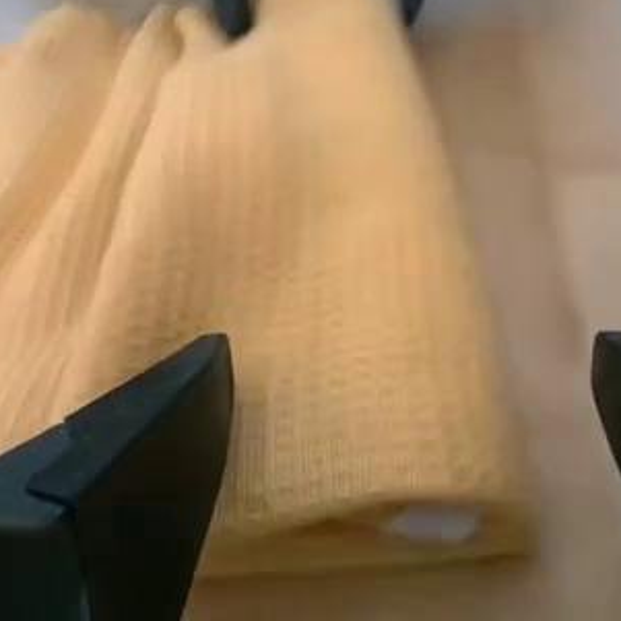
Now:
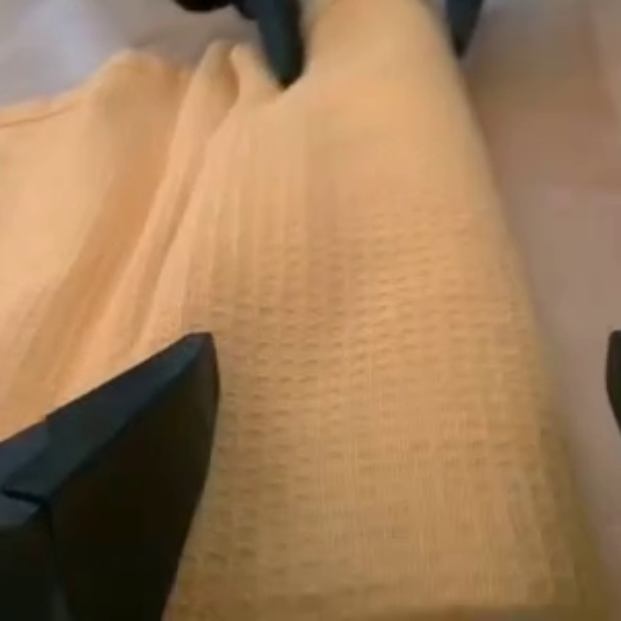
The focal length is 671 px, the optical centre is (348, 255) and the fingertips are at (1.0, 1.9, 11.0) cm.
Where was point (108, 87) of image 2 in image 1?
[44, 41]
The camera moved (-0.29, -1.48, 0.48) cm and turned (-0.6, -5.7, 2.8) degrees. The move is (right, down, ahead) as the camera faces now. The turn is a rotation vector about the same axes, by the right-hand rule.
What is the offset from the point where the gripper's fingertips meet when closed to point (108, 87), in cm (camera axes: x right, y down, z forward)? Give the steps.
Same point in image 1: (44, 41)
Lens distortion: small
Corrected for the turn = (44, 41) rotated by (0.6, 5.7, -2.8) degrees = (111, 55)
Shift in y = 55 - 87 = -32 px
Pixels from centre = 55 - 255 = -200 px
Depth = (focal length * move down - pixels from centre * move ahead) / shift = (671 * (-1.48) - (-200) * 0.48) / (-32) = (-993.08 - (-96)) / (-32) = -897.08 / (-32) = 28.0 cm
Right of the camera = (x - centre x) * depth / focal length = (108 - 348) * 28.0 / 671 = -10.0 cm
Down from the camera = (y - centre y) * depth / focal length = (87 - 255) * 28.0 / 671 = -7.0 cm
From the fingertips = (right, down, depth) - fingertips = (-10.0, -7.0, 28.0) - (1.0, 1.9, 11.0) = (-11.0, -8.9, 17.0) cm
Between the fingers? no
